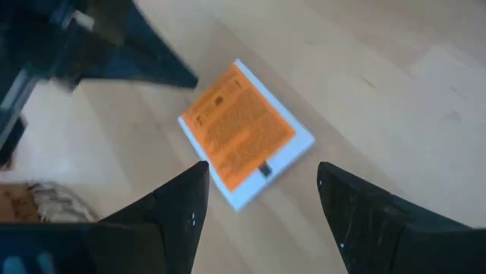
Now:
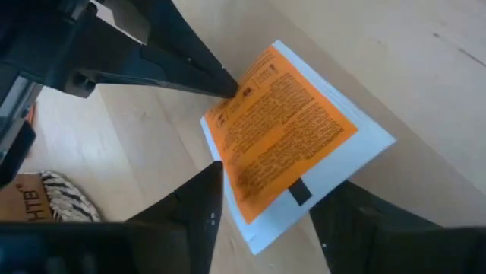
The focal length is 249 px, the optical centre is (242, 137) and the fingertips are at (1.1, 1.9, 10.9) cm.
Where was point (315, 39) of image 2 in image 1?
[264, 60]
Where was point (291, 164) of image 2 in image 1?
[259, 153]
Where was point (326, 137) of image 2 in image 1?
[278, 137]
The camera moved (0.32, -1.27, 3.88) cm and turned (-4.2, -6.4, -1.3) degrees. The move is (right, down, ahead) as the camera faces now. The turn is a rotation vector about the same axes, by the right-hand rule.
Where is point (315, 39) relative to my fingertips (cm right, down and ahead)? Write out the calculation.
In image 1: (264, 60)
Lens distortion: small, but the parallax is too slight for a reliable depth
Depth by eye ≈ 11.8 cm
Right of the camera = (x - centre x) · depth / focal length = (315 - 242) · 11.8 / 249 = 3.5 cm
Down from the camera = (y - centre y) · depth / focal length = (39 - 137) · 11.8 / 249 = -4.6 cm
From the fingertips = (right, down, depth) - fingertips = (3.5, -4.6, 11.8) - (1.1, 1.9, 10.9) = (2.4, -6.5, 0.9) cm
Between the fingers? no
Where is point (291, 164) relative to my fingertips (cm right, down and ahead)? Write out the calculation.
In image 1: (259, 153)
Lens distortion: small
With the camera's turn undone = (259, 153) rotated by (4.2, 6.4, 1.3) degrees = (287, 136)
Disparity in y = 136 - 164 = -28 px
Pixels from centre = 136 - 137 = -1 px
Depth = (focal length · move down - pixels from centre · move ahead) / disparity = (249 · (-1.27) - (-1) · 3.88) / (-28) = (-316.23 - (-3.88)) / (-28) = -312.35 / (-28) = 11.2 cm
Right of the camera = (x - centre x) · depth / focal length = (291 - 242) · 11.2 / 249 = 2.2 cm
Down from the camera = (y - centre y) · depth / focal length = (164 - 137) · 11.2 / 249 = 1.2 cm
From the fingertips = (right, down, depth) - fingertips = (2.2, 1.2, 11.2) - (1.1, 1.9, 10.9) = (1.1, -0.7, 0.3) cm
Between the fingers? yes
